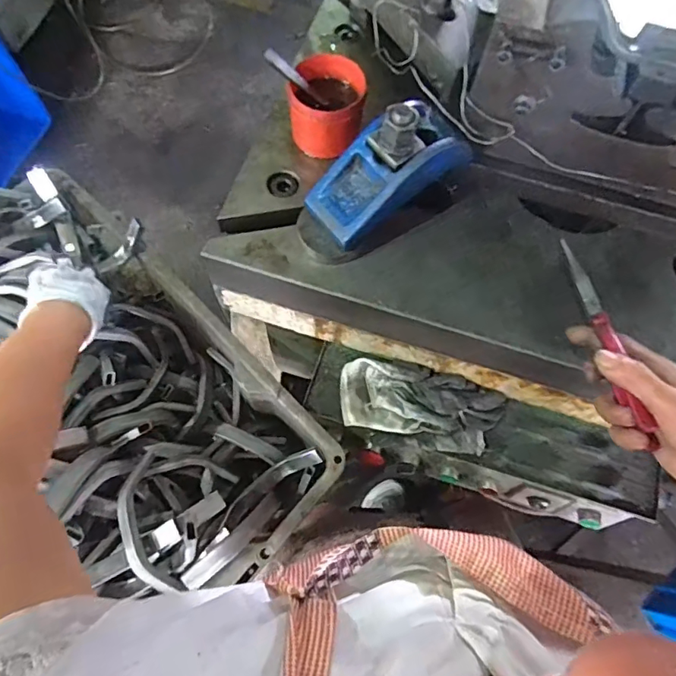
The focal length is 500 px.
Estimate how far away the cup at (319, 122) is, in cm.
52.6
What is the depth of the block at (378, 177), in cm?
46.2
